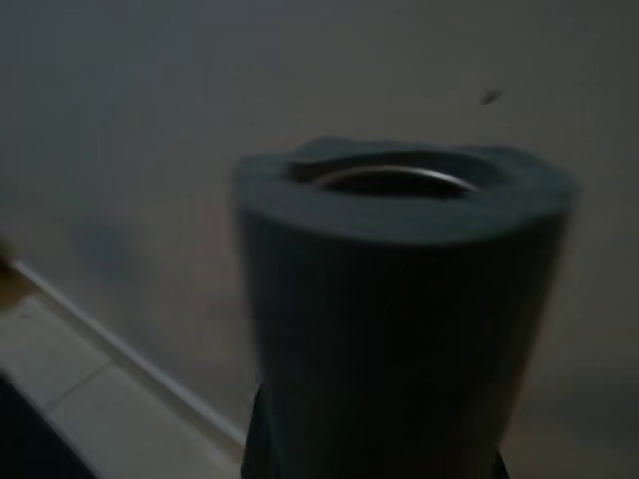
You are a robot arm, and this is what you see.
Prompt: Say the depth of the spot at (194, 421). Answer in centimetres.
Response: The camera is 73.2 centimetres from the spot at (194, 421).

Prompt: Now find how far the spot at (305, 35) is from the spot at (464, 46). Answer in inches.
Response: Approximately 4.1 inches.

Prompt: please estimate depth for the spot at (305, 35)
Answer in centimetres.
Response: Maybe 26.4 centimetres.

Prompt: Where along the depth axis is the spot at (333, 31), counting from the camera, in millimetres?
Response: That's 251 millimetres.

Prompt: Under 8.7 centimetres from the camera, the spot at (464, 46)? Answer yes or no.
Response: no

